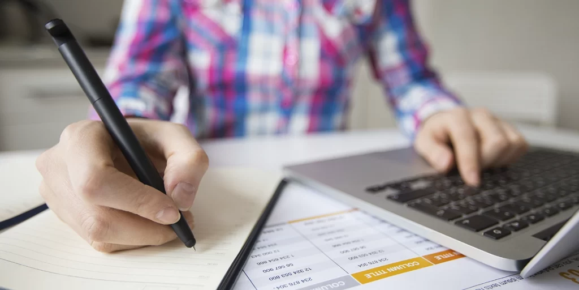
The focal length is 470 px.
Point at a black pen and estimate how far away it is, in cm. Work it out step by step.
Pixel: (112, 116)
Edges: (51, 21), (194, 248)
Size in pixels = √((194 − 51)² + (248 − 21)²) = 268 px
Physical size ≈ 13.5 cm
Distance = focal length × physical size / size in pixels = 470 × 13.5 / 268 = 23.7 cm
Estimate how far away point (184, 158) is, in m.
0.245
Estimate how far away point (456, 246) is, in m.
0.239
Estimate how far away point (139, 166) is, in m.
0.232
